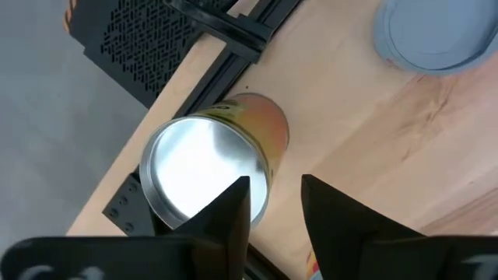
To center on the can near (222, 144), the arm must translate left.
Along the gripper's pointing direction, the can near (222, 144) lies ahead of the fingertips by 25 millimeters.
